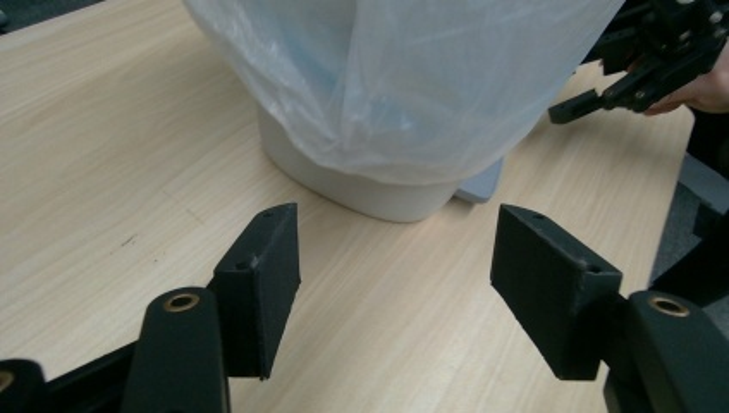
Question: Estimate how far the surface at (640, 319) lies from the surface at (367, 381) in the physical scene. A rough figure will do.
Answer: ~0.21 meters.

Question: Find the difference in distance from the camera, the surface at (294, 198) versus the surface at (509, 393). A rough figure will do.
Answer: ~0.05 meters.

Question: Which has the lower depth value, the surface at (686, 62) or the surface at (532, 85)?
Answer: The surface at (532, 85).

